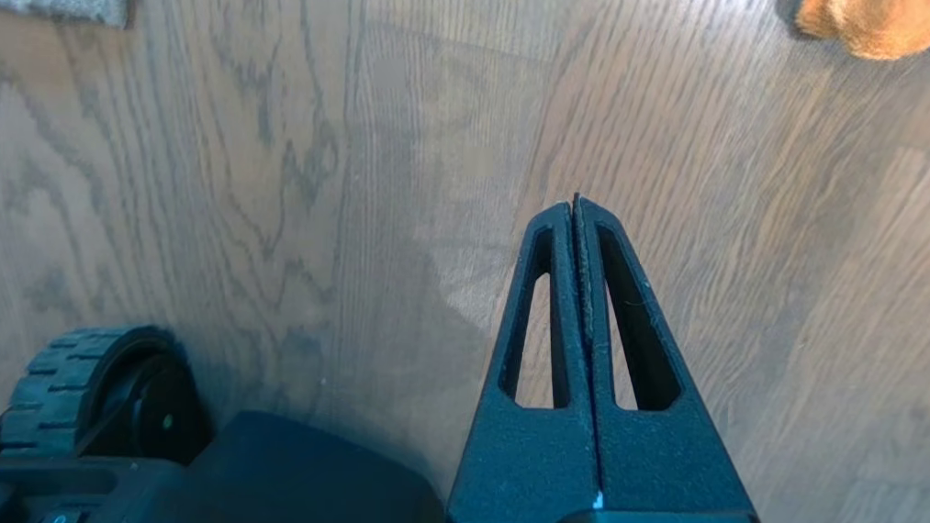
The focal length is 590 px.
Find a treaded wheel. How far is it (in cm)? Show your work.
Pixel: (71, 376)
Edge pixels: (46, 348), (101, 411)
Size in pixels = √((101 - 46)² + (411 - 348)²) = 84 px
True size ≈ 5.8 cm
Distance from the camera = focal length · true size / size in pixels = 590 · 5.8 / 84 = 40.7 cm
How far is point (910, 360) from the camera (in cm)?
49.9
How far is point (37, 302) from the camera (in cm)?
48.4
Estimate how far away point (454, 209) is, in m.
0.441
